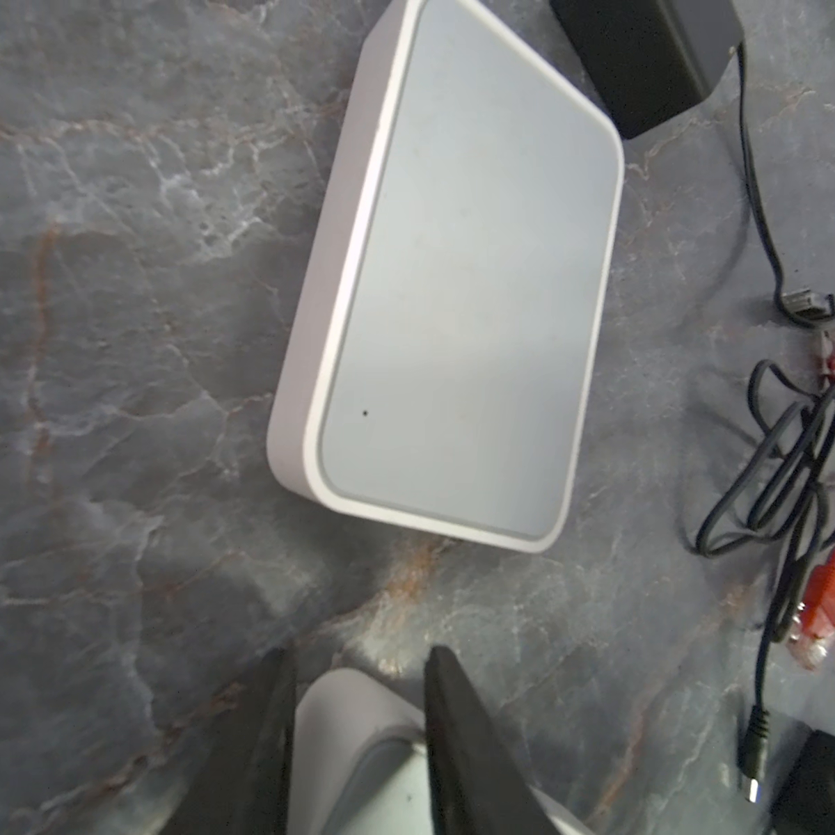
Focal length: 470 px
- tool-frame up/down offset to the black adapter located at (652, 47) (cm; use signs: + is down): -11
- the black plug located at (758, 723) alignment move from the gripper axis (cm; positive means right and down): (17, 10)
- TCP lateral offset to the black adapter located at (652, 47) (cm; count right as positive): 9
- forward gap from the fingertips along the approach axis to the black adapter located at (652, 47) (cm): 10
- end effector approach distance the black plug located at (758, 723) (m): 0.05
